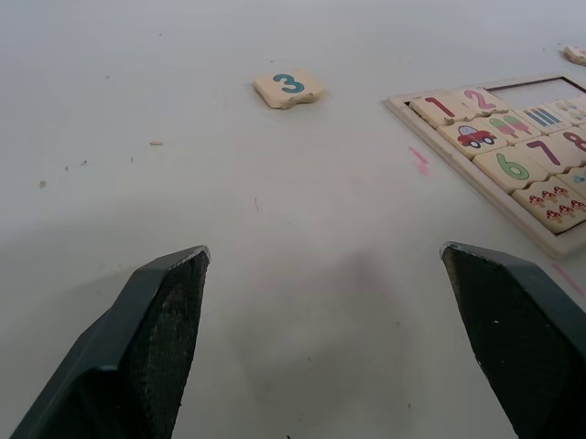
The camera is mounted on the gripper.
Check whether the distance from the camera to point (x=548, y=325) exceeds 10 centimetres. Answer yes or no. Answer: No.
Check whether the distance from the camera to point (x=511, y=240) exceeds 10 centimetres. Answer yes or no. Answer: Yes.
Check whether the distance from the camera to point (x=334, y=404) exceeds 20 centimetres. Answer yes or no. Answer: No.
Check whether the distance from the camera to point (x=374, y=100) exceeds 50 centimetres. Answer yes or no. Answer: No.
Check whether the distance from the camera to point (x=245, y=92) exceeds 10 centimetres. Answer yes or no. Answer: Yes.
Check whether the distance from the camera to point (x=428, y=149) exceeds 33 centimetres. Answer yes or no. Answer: No.
